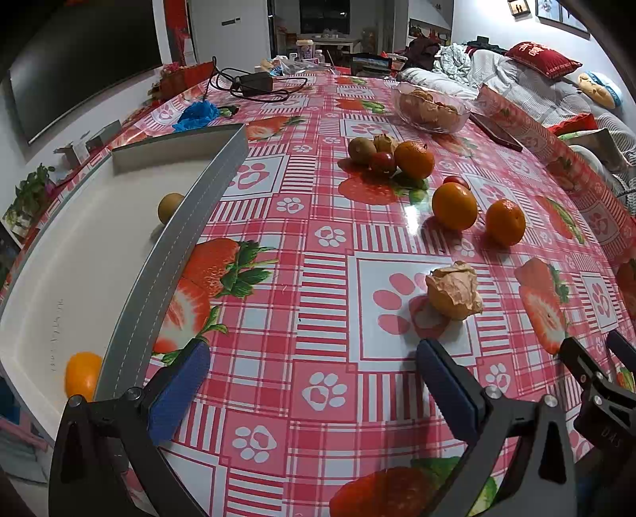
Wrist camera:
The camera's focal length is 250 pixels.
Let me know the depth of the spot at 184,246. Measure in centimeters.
13.9 centimeters
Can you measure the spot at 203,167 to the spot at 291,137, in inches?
4.1 inches
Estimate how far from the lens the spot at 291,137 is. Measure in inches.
9.8 inches
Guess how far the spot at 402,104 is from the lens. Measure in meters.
0.269 meters
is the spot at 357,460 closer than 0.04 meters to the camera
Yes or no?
no
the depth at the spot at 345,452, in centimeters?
8.3 centimeters
